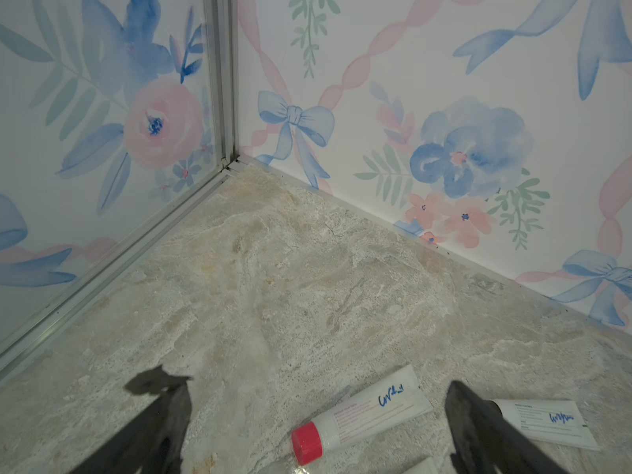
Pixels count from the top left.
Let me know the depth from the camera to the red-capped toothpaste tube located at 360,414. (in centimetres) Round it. 26 cm.
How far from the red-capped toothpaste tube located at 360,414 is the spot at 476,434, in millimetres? 211 mm.
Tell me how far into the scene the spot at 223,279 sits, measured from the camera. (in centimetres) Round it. 35 cm.
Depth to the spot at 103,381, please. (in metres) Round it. 0.26 m.
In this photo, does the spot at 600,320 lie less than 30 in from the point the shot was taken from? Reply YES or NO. YES.
